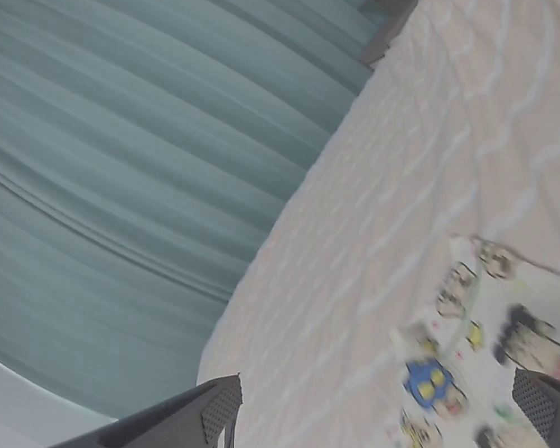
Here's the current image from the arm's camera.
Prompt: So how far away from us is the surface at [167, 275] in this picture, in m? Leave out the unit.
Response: 1.56

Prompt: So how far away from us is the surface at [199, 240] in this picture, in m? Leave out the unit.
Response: 1.51

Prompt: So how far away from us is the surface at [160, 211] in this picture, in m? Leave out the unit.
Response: 1.45

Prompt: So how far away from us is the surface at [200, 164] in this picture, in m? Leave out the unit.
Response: 1.37

